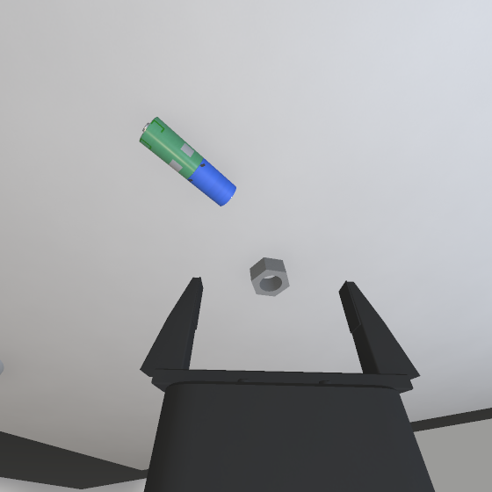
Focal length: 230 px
Prompt: The battery sits on which side of the fingers, left or right? Tell me briefly.
Response: My answer: left.

Prompt: Compared with the jaws, is the spot at pixel (104, 22) on the left or the right? Answer in a sentence.
Response: For the spot at pixel (104, 22), it's left.

Prompt: Figure out whether the spot at pixel (10, 45) lies left or right of the hand. Tell me briefly.
Response: Left, no doubt.

Prompt: How far to the side of the end effector does the spot at pixel (292, 178) lie? Report lengths in cm. Tell me briefly.
Response: Something like 1.0 cm to the right.

